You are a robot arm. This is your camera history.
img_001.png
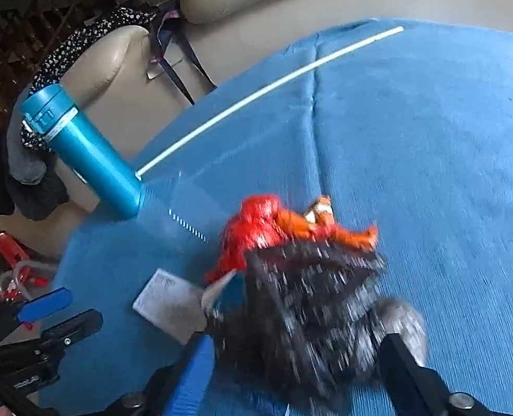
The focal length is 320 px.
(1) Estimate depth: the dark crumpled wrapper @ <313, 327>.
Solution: approximately 0.132 m
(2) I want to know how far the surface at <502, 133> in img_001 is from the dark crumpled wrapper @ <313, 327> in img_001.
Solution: approximately 0.255 m
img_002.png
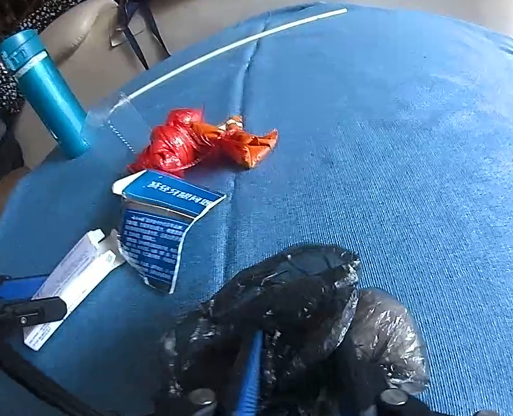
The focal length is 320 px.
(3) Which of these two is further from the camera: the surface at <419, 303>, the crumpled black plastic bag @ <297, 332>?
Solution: the surface at <419, 303>
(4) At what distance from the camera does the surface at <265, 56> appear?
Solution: approximately 0.441 m
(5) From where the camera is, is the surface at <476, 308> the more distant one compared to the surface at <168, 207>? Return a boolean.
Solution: false
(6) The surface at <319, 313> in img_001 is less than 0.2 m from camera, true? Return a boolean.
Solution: true
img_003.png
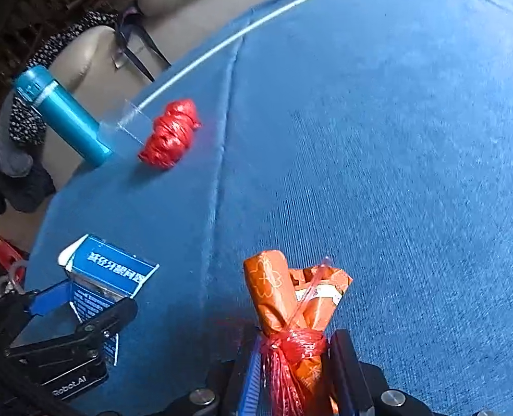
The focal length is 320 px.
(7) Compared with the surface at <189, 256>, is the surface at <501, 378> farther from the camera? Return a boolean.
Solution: false
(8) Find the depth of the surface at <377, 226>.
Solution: approximately 0.164 m
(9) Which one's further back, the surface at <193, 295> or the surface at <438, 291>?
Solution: the surface at <193, 295>
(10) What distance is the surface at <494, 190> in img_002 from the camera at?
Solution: approximately 0.171 m
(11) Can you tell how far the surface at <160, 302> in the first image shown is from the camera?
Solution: approximately 0.264 m
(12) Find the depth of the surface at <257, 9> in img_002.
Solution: approximately 0.618 m
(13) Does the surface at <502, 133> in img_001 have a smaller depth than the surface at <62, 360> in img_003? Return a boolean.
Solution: false
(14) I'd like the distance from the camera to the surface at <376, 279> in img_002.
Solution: approximately 0.161 m
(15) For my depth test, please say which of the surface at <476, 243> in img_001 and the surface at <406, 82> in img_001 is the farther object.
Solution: the surface at <406, 82> in img_001
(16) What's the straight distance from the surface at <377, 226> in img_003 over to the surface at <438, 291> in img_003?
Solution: approximately 0.051 m
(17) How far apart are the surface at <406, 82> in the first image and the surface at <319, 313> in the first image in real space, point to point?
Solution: approximately 0.333 m
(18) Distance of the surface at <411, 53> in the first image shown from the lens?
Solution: approximately 0.399 m
